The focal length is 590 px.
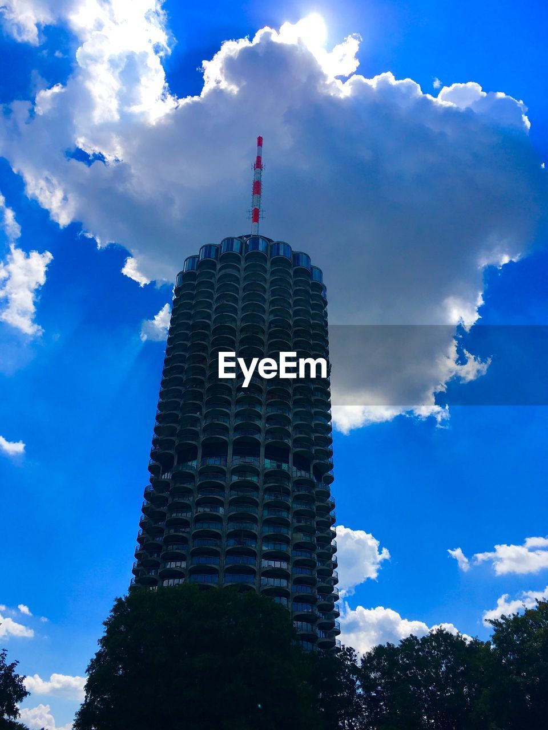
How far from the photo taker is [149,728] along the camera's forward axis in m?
48.1

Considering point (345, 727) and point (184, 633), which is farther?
point (345, 727)

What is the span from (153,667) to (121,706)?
3.90 meters

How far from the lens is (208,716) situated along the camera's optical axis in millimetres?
47688

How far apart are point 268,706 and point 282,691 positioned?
65.9 inches

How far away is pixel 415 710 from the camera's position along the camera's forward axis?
63.7 m

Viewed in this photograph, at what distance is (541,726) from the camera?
55562mm

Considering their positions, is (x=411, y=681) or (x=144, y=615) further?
(x=411, y=681)

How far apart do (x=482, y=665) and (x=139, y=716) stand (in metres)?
36.1

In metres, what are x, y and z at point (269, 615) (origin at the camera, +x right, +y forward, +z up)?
(-0.39, 54.34, -23.08)

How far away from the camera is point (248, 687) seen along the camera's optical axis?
48.3 metres

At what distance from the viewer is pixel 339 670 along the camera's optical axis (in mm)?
68562

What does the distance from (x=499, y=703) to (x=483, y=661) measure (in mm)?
4869

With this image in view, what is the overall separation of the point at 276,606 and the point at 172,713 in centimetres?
1301

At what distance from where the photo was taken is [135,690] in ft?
161

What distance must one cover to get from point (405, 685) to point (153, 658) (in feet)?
106

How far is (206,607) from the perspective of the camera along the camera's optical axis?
52.6 meters

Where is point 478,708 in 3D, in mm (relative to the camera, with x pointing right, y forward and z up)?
(21251, 61500, -35755)

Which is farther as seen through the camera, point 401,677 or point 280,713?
point 401,677

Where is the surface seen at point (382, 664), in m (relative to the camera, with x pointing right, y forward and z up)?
(13.28, 72.50, -36.75)

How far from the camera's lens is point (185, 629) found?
51.6 meters
